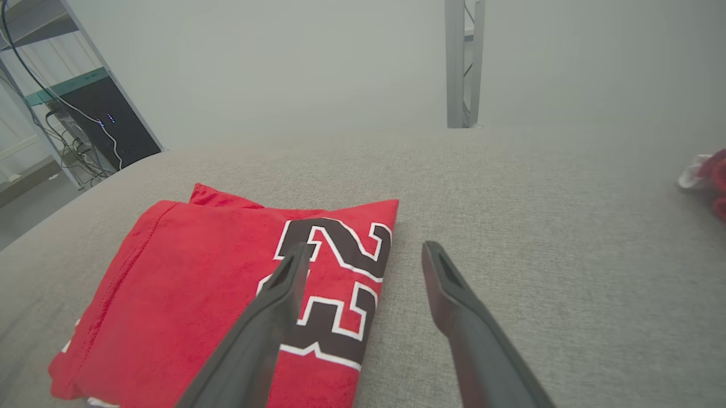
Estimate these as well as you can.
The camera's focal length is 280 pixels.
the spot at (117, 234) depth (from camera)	0.317m.
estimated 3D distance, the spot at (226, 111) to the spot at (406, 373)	0.881m.
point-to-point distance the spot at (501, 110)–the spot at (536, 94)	0.070m.
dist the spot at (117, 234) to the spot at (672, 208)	0.521m.
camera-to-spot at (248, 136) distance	0.840m.
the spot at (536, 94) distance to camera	0.557m.
